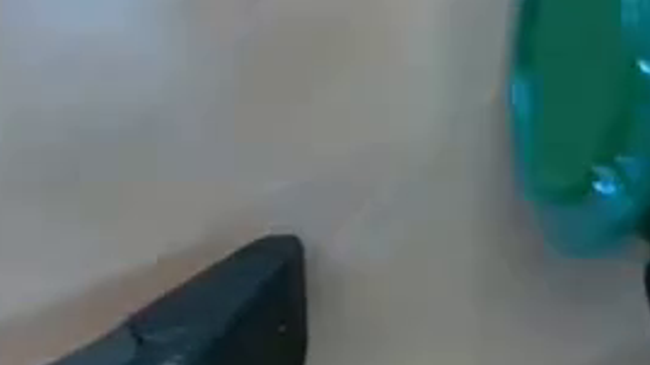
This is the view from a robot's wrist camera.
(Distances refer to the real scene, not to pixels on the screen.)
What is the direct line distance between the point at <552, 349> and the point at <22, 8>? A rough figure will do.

About 84 millimeters apart.

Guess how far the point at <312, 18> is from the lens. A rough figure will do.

About 99 millimeters from the camera.

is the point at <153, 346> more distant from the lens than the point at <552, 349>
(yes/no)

No.

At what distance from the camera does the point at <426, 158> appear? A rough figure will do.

104 millimeters, roughly.

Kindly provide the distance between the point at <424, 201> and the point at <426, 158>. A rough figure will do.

I'd say 6 millimeters.

